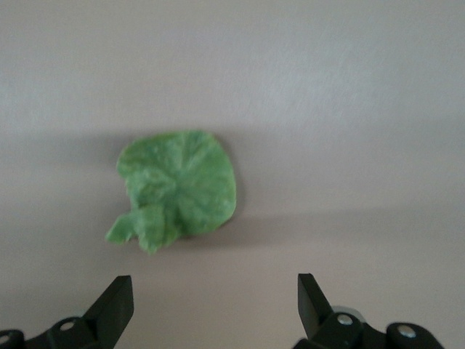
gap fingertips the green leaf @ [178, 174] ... 125 millimetres
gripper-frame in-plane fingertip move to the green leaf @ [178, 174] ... left: 41 millimetres and up: 49 millimetres
